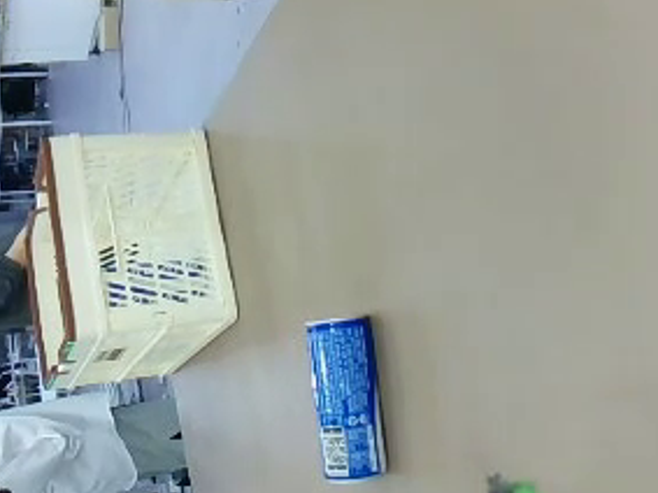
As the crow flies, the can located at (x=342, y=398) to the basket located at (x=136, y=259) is 39 centimeters.
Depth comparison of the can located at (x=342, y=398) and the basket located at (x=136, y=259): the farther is the basket.
